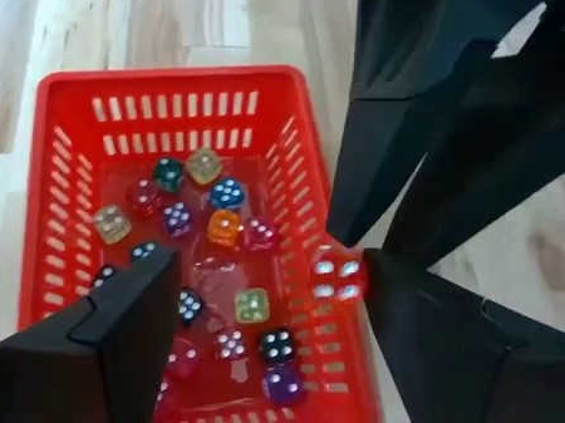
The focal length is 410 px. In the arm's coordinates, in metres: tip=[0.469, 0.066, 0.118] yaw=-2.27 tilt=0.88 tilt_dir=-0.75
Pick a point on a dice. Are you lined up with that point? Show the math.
Dice: pixel (276, 347)
Spot straight below the gripper: (248, 338)
Offset right in the picture ≈ 0.012 m
Offset up in the picture ≈ -0.005 m
Picture right, in the arm's axes = (cos(yaw), sin(yaw)) = (cos(-2.27), sin(-2.27)) = (-0.644, -0.765)
Picture up, in the arm's axes = (-sin(yaw), cos(yaw)) = (0.765, -0.644)
Move = offset right × picture right + offset up × picture up = 0.012 × (-0.644, -0.765) + (-0.005) × (0.765, -0.644) = (-0.012, -0.006) m
New position = tip + move = (0.469, 0.066) + (-0.012, -0.006) = (0.457, 0.060) m
Distance to move = √((-0.012)² + (-0.006)²) = 0.013 m
Lined up (within 0.02 m)? 0.013 < 0.02, so yes
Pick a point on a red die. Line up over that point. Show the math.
Red die: pixel (260, 232)
Spot straight below the gripper: (248, 338)
Offset right in the picture ≈ 0.006 m
Offset up in the picture ≈ 0.048 m
Picture right, in the arm's axes = (cos(yaw), sin(yaw)) = (cos(-2.27), sin(-2.27)) = (-0.644, -0.765)
Picture up, in the arm's axes = (-sin(yaw), cos(yaw)) = (0.765, -0.644)
Move = offset right × picture right + offset up × picture up = 0.006 × (-0.644, -0.765) + 0.048 × (0.765, -0.644) = (0.033, -0.036) m
New position = tip + move = (0.469, 0.066) + (0.033, -0.036) = (0.502, 0.030) m
Distance to move = √(0.033² + (-0.036)²) = 0.049 m
Lined up before the move (within 0.02 m)? 0.049 ≥ 0.02, so no
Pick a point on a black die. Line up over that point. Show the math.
Black die: pixel (190, 303)
Spot straight below the gripper: (248, 338)
Offset right in the picture ≈ -0.027 m
Offset up in the picture ≈ 0.014 m
Picture right, in the arm's axes = (cos(yaw), sin(yaw)) = (cos(-2.27), sin(-2.27)) = (-0.644, -0.765)
Picture up, in the arm's axes = (-sin(yaw), cos(yaw)) = (0.765, -0.644)
Move = offset right × picture right + offset up × picture up = -0.027 × (-0.644, -0.765) + 0.014 × (0.765, -0.644) = (0.028, 0.012) m
New position = tip + move = (0.469, 0.066) + (0.028, 0.012) = (0.497, 0.078) m
Distance to move = √(0.028² + 0.012²) = 0.030 m
Lined up before the move (within 0.02 m)? 0.030 ≥ 0.02, so no
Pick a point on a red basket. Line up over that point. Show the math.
Red basket: pixel (126, 117)
Spot straight below the gripper: (248, 338)
Offset right in the picture ≈ -0.060 m
Offset up in the picture ≈ 0.091 m
Picture right, in the arm's axes = (cos(yaw), sin(yaw)) = (cos(-2.27), sin(-2.27)) = (-0.644, -0.765)
Picture up, in the arm's axes = (-sin(yaw), cos(yaw)) = (0.765, -0.644)
Move = offset right × picture right + offset up × picture up = -0.060 × (-0.644, -0.765) + 0.091 × (0.765, -0.644) = (0.108, -0.013) m
New position = tip + move = (0.469, 0.066) + (0.108, -0.013) = (0.577, 0.053) m
Distance to move = √(0.108² + (-0.013)²) = 0.109 m
Lined up before the move (within 0.02 m)? 0.109 ≥ 0.02, so no
